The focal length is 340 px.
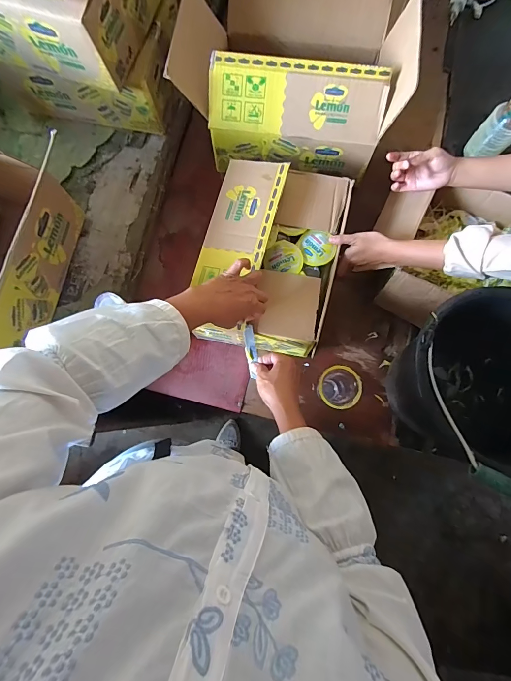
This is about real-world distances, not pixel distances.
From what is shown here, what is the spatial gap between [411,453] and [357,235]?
1.093m

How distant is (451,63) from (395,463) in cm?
129.4

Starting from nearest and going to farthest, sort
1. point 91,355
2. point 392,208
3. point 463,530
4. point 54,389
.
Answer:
1. point 54,389
2. point 91,355
3. point 392,208
4. point 463,530

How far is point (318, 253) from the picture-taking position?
0.625 m

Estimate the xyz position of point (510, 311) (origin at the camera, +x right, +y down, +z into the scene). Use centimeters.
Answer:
(42.3, -4.9, 56.3)

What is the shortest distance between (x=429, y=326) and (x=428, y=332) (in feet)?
0.043

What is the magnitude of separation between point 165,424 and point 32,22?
3.718ft

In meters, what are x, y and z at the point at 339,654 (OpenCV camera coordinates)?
(0.049, 0.183, 0.198)

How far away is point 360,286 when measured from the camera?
713 mm

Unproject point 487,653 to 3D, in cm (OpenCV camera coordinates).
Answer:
(77.1, 104.0, 112.7)

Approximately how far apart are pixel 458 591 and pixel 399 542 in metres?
0.244

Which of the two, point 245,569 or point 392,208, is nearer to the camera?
point 245,569

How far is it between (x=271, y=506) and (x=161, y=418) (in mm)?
1070

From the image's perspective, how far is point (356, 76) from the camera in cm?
60.1

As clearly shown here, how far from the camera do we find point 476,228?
0.511 meters

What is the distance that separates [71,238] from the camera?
68.7 cm

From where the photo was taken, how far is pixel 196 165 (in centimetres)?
77.5

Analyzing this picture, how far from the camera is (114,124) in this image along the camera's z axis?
0.763m

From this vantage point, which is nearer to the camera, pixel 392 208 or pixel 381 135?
pixel 381 135

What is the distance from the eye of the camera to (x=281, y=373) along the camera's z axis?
50.9cm

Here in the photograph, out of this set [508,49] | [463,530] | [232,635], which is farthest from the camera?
[463,530]

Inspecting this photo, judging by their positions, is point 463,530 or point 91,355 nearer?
point 91,355

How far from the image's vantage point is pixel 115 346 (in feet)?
1.221
